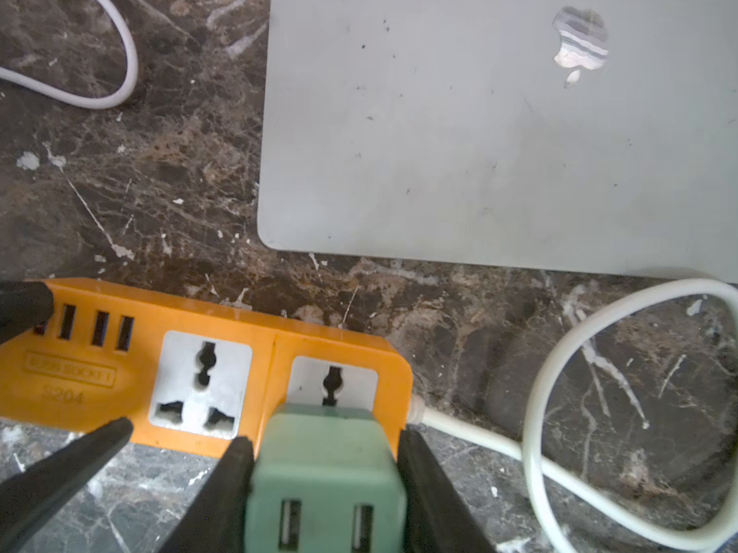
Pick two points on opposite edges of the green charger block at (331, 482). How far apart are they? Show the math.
Physical size ≈ 3.7 cm
Edge pixels: (251, 482), (401, 482)
Size in pixels = 401 - 251 = 150 px
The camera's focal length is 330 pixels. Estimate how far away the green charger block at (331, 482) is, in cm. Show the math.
Distance from the camera = focal length · physical size / size in pixels = 330 · 3.7 / 150 = 8.1 cm
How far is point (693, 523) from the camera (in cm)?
18.5
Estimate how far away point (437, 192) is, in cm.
15.5
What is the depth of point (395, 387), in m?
0.127
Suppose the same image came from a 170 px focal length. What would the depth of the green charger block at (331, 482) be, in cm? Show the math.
Distance from the camera = focal length · physical size / size in pixels = 170 · 3.7 / 150 = 4.2 cm
